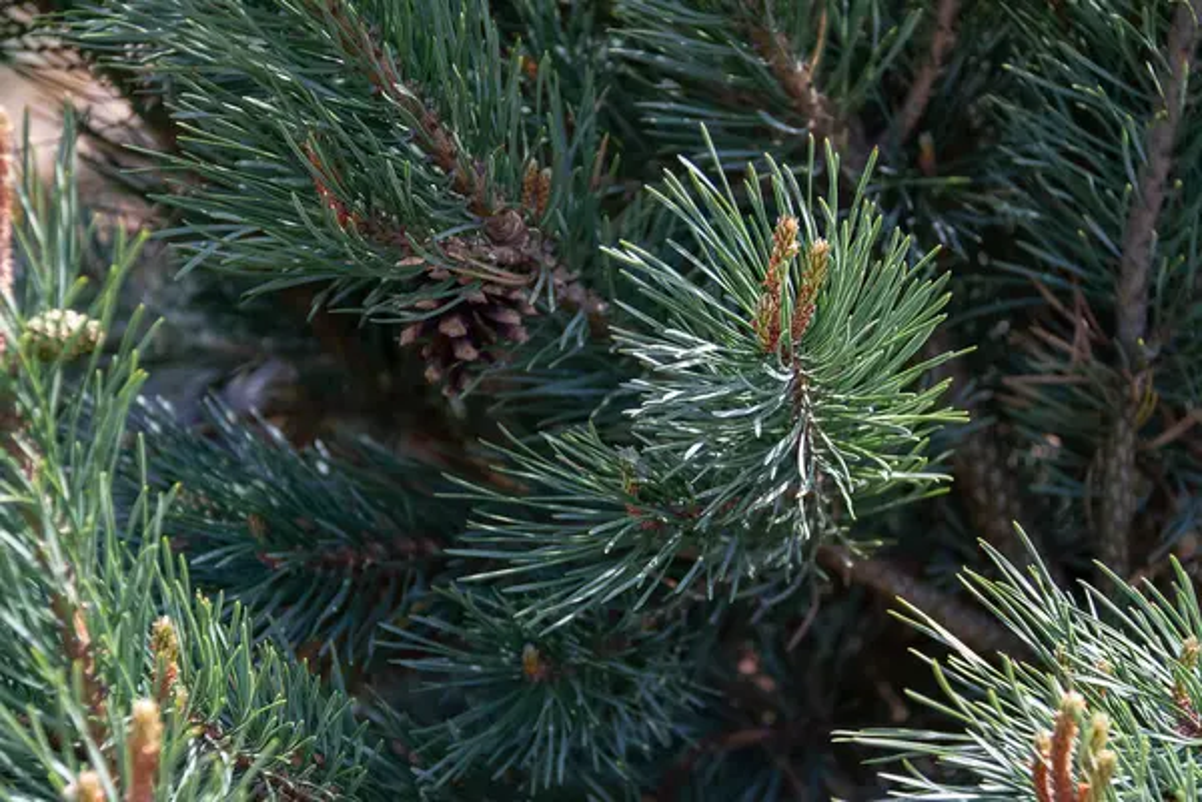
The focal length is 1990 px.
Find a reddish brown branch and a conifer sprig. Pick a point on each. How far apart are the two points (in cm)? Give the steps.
Reddish brown branch: at (918, 598), depth ≈ 69.6 cm
Conifer sprig: at (732, 406), depth ≈ 58.1 cm
Difference in the image plane ≈ 10.0 cm
Depth difference = 69.6 − 58.1 = 11.5 cm
Total distance = √(difference in the image plane² + depth difference²) = √(10.0² + 11.5²) = 15.2 cm
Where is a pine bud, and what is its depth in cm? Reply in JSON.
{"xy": [776, 283], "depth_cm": 53.9}
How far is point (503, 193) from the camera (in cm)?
61.8
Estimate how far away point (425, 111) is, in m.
0.60
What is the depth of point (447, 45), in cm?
60.6
